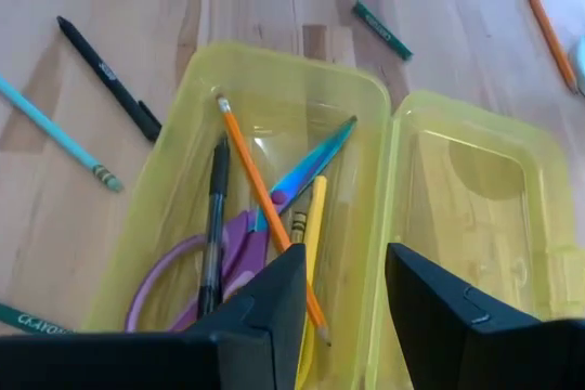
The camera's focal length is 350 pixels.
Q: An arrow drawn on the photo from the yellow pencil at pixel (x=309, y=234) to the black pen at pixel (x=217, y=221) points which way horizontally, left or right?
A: left
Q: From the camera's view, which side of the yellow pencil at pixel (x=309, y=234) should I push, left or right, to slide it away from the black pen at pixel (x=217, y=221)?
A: left
